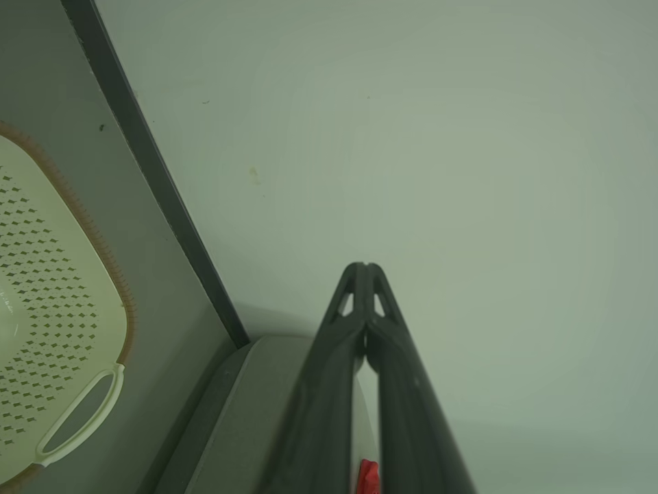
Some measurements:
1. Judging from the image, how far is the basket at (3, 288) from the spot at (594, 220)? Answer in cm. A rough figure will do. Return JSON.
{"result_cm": 79}
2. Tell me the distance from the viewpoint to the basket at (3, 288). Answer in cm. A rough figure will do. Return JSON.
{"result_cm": 39}
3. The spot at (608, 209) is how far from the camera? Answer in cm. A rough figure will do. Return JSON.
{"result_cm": 46}
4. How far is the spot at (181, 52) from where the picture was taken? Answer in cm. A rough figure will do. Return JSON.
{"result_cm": 50}
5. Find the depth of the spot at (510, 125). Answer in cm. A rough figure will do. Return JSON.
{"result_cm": 45}
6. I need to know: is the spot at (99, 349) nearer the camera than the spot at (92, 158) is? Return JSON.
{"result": true}
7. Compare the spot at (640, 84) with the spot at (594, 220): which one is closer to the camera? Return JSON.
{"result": "spot at (640, 84)"}
